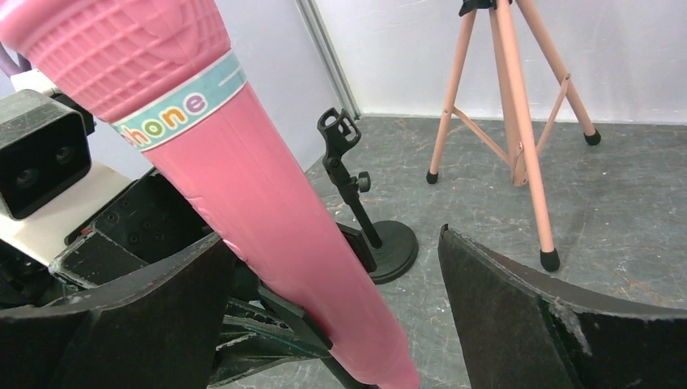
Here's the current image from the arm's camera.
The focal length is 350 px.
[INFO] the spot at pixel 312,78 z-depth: 35 inches
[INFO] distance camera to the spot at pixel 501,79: 16 inches
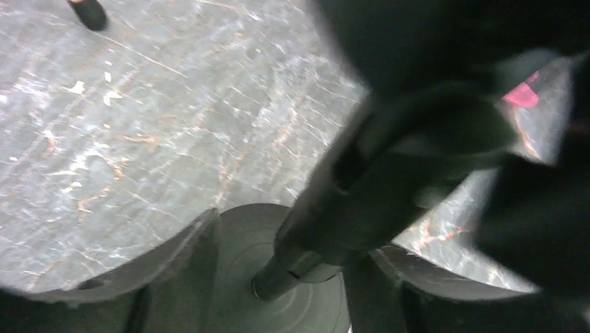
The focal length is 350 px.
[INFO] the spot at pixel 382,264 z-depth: 3 inches
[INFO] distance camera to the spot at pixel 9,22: 10 inches
